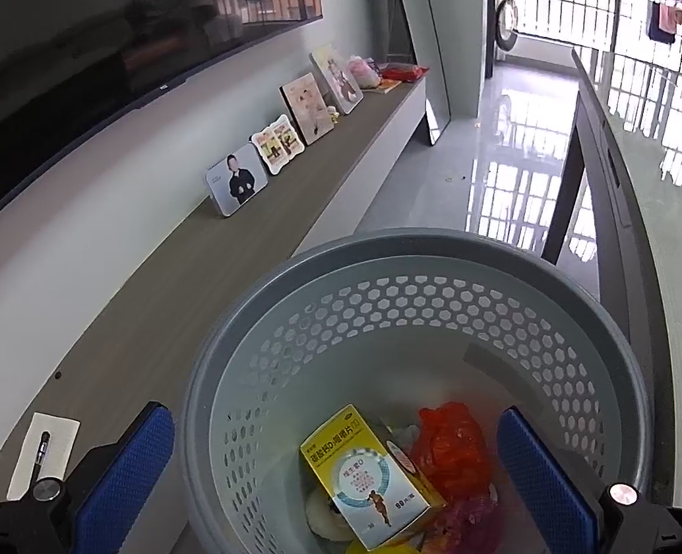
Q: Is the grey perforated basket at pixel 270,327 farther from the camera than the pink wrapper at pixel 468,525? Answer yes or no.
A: No.
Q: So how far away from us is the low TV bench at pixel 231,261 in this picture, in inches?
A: 30.6 inches.
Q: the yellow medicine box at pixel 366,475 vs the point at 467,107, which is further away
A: The point at 467,107.
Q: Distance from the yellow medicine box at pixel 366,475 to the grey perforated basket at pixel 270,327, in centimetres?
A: 14.5 centimetres.
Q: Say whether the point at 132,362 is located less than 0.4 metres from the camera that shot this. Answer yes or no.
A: No.
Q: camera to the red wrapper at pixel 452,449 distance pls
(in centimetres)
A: 31.6 centimetres.
